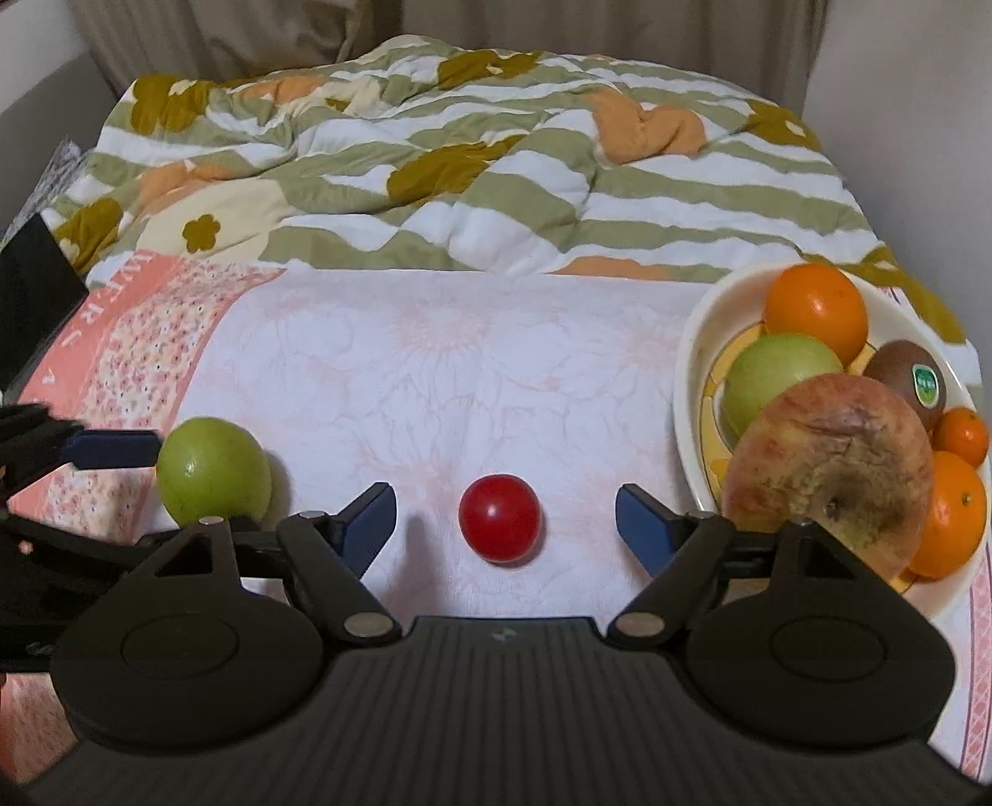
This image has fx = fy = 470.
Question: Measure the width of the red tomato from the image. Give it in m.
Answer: approximately 0.030 metres

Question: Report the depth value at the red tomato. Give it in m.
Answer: approximately 0.163 metres

